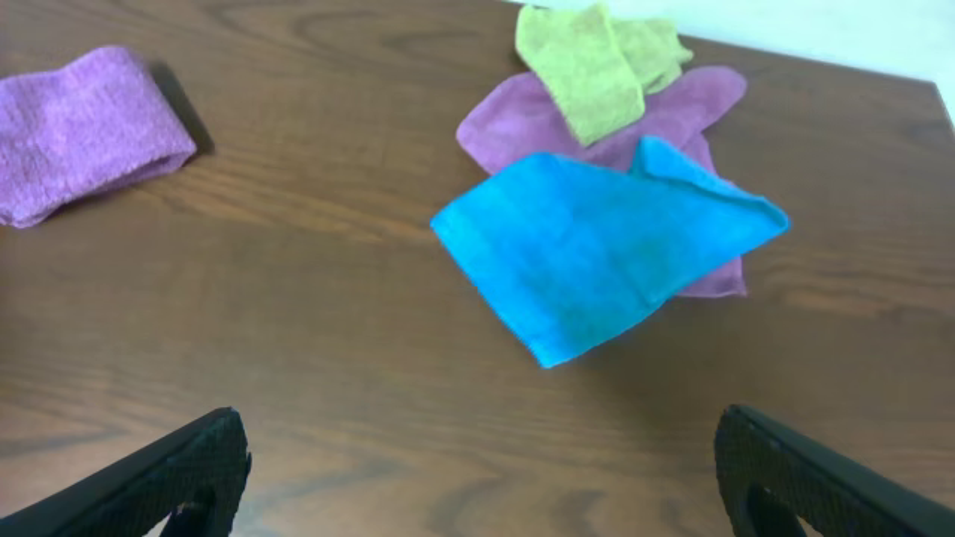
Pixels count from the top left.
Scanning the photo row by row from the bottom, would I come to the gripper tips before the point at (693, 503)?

No.

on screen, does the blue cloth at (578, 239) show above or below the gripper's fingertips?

Above.

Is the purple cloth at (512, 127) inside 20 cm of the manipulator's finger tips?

No.

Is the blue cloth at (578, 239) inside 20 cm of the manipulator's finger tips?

No.

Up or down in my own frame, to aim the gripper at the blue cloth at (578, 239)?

Down.

